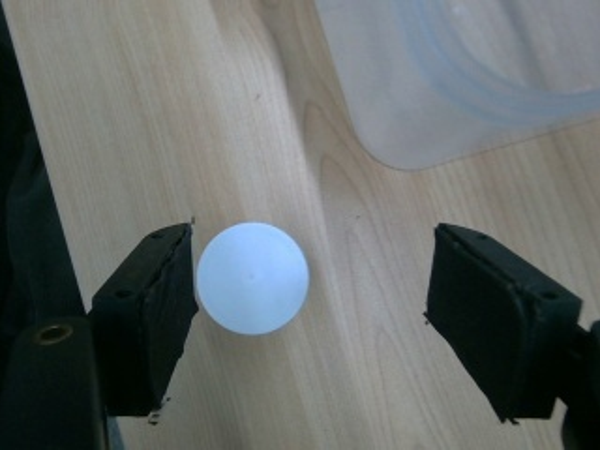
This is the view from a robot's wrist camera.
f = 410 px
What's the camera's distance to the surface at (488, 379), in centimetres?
~8.0 centimetres
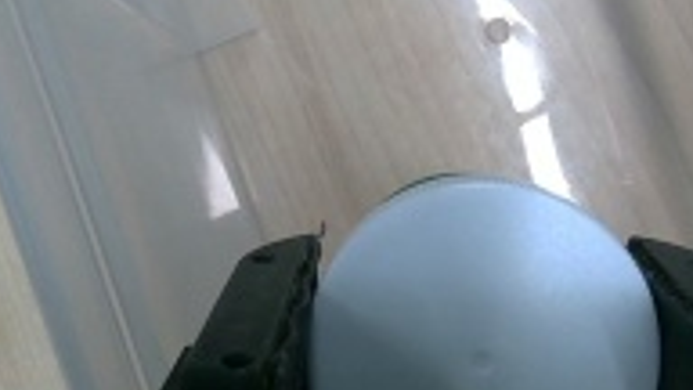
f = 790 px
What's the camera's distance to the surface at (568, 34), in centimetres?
~18.2 centimetres
